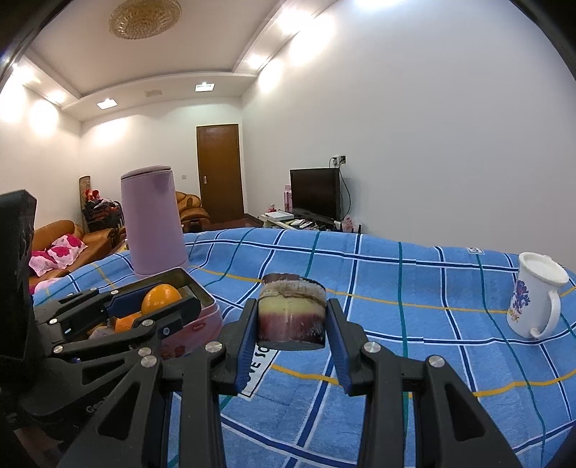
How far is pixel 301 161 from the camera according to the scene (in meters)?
2.356

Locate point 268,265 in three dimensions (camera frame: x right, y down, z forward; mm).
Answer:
(-40, 31, 392)

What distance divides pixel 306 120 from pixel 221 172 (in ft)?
8.473

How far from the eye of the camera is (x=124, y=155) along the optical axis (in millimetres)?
3086

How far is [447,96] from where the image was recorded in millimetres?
802

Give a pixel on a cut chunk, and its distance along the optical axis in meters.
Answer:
(292, 311), 0.098 meters

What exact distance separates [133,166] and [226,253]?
4307mm

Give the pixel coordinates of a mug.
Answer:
[536,298]

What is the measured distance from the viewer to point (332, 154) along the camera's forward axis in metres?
1.871

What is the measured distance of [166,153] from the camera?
350.6 centimetres

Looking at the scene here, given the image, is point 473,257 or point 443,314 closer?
point 443,314

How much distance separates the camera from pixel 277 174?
293.9 centimetres

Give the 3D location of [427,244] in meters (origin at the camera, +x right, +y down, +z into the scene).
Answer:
(0.872, -0.023, 1.217)

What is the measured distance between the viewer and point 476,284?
0.258 metres

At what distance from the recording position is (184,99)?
3341 mm

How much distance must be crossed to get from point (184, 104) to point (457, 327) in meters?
4.935

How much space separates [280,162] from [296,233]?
2.589 metres

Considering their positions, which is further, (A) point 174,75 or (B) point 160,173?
(A) point 174,75
